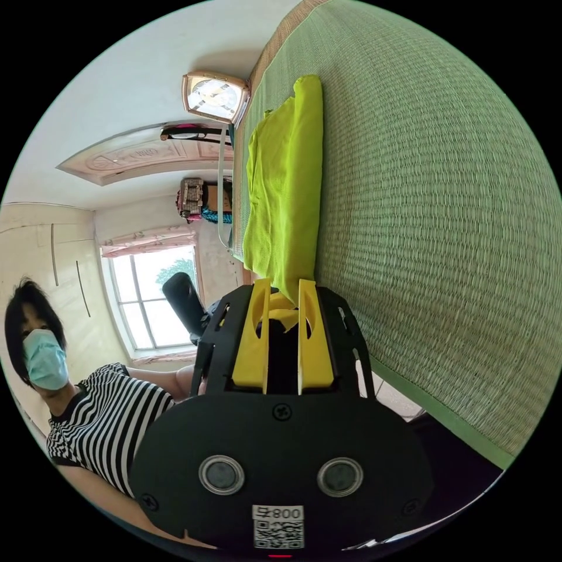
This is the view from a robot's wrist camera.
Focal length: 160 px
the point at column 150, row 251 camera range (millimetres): 2383
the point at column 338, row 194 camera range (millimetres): 165
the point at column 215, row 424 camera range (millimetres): 38
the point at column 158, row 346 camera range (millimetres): 3255
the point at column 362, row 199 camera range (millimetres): 136
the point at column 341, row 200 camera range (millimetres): 162
